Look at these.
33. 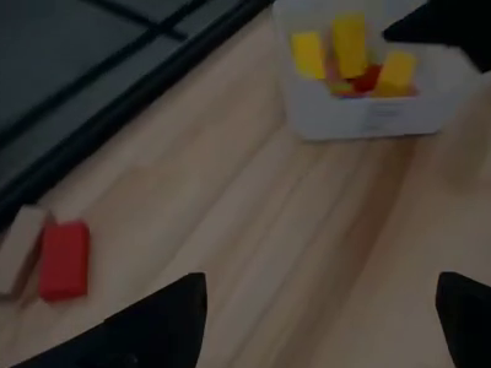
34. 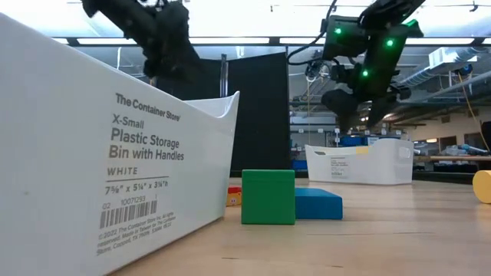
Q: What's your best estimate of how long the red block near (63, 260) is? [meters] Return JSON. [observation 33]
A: {"result_m": 0.063}
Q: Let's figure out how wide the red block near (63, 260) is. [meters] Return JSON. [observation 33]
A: {"result_m": 0.035}
